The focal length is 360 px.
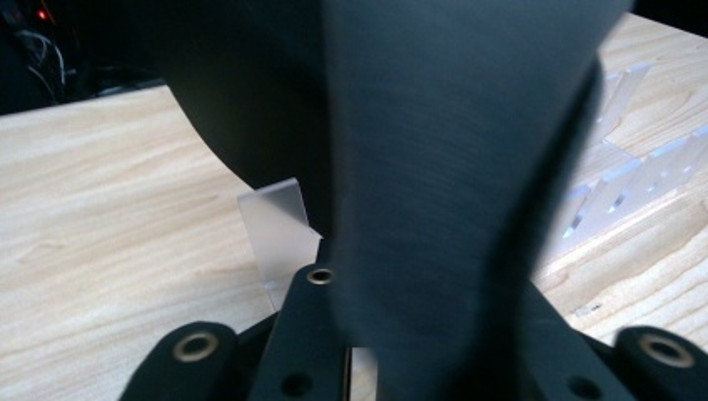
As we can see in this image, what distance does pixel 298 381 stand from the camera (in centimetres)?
5.3
